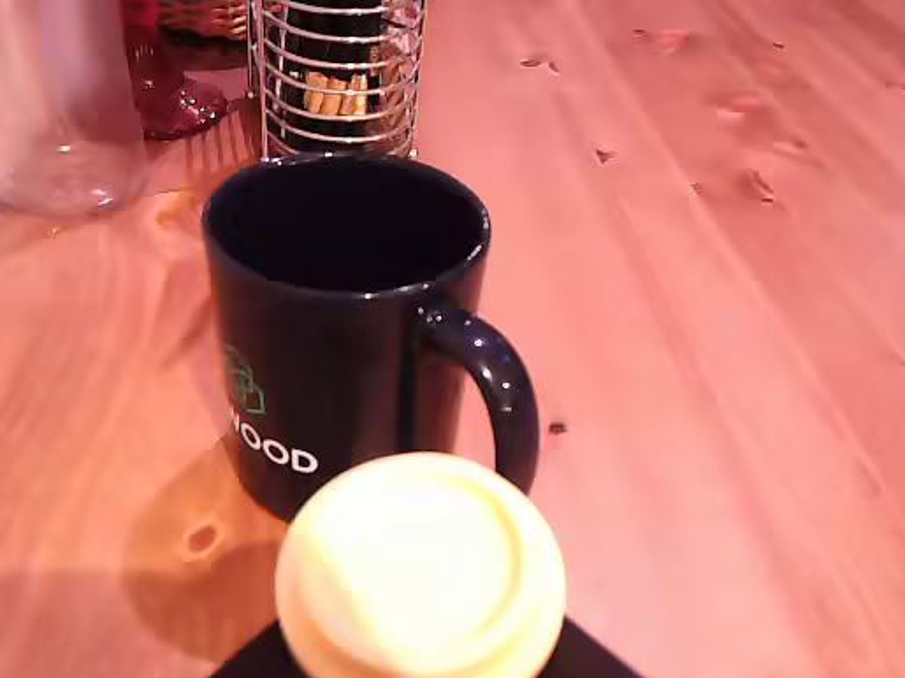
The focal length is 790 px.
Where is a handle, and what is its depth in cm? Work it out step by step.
Pixel: (459, 334)
Edge pixels: (451, 305), (535, 466)
Span in the image = √((535 − 451)² + (466 − 305)²) = 182 px
Real span ≈ 5.0 cm
Distance = focal length × real span / span in the image = 790 × 5.0 / 182 = 21.7 cm
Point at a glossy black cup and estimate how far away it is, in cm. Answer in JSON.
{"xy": [347, 259], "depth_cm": 27.7}
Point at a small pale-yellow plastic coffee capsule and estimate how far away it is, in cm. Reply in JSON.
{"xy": [420, 587], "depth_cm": 9.4}
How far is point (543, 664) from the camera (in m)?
0.094
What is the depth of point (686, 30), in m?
0.669
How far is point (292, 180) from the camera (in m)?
0.255
